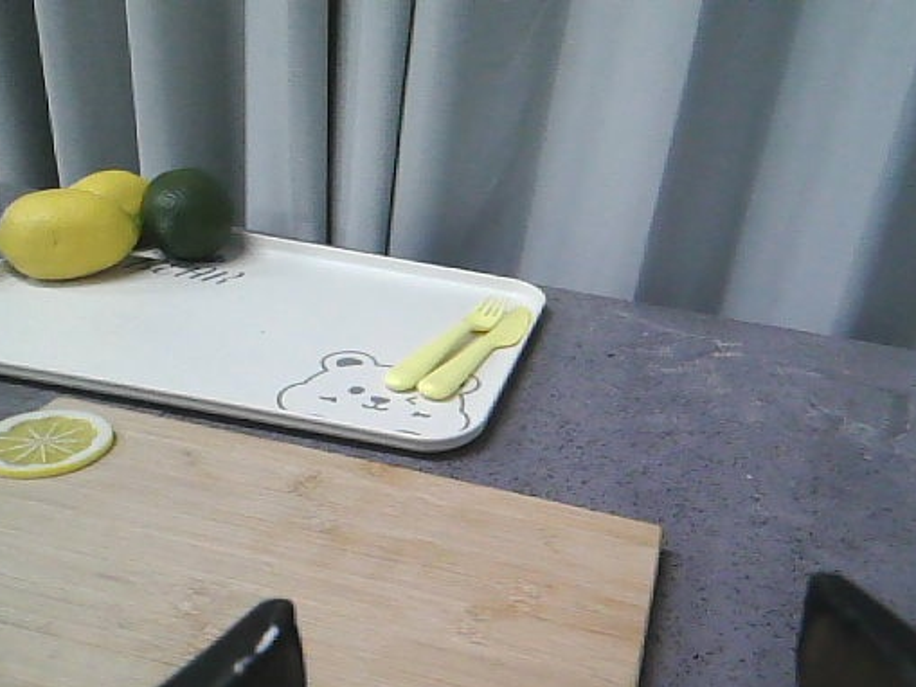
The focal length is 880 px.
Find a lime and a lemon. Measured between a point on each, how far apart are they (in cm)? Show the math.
Lime: at (189, 211), depth ≈ 66.6 cm
Lemon: at (56, 232), depth ≈ 60.8 cm
Gap in the image plane ≈ 7.3 cm
Depth gap = 66.6 - 60.8 = 5.8 cm
Distance = √(gap in the image plane² + depth gap²) = √(7.3² + 5.8²) = 9.3 cm
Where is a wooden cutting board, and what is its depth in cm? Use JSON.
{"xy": [472, 619], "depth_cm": 35.8}
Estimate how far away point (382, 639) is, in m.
0.34
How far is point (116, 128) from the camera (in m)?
0.81
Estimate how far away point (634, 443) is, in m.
0.53
